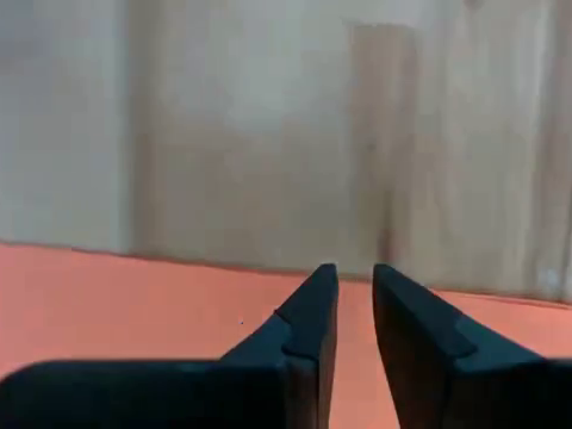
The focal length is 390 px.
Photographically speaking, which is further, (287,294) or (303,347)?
(287,294)

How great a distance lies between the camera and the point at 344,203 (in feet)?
0.404

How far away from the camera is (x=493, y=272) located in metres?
0.130

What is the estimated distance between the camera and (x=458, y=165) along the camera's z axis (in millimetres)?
124

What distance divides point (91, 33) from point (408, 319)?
4.43 inches

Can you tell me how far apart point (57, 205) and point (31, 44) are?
0.045m

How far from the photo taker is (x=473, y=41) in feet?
0.389

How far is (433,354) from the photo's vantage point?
0.200 feet

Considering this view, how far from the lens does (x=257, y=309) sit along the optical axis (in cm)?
12.6

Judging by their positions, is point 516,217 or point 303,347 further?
point 516,217

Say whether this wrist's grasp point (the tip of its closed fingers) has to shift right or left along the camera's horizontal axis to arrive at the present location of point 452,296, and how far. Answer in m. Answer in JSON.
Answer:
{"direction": "right", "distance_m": 0.037}

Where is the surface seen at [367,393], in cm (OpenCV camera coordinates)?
(2.9, 6.3, 13.2)

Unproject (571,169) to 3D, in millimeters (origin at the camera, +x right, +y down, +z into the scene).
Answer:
(101, -16, 126)

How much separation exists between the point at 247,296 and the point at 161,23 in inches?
3.33

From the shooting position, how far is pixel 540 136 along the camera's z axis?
124 mm

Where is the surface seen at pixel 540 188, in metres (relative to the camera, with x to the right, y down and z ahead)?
(0.089, -0.009, 0.127)

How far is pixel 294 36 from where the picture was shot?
4.55 inches

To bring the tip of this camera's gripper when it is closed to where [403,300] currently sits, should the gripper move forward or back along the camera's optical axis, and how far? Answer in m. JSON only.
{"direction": "back", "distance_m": 0.031}

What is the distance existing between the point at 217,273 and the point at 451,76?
0.097m

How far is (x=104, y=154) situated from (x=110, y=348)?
60mm

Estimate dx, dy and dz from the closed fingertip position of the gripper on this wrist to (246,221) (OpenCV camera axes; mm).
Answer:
(-33, -18, 14)

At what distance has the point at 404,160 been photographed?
0.122 metres

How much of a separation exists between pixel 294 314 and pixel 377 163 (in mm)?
67

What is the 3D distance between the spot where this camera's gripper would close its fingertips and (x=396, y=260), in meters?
0.026
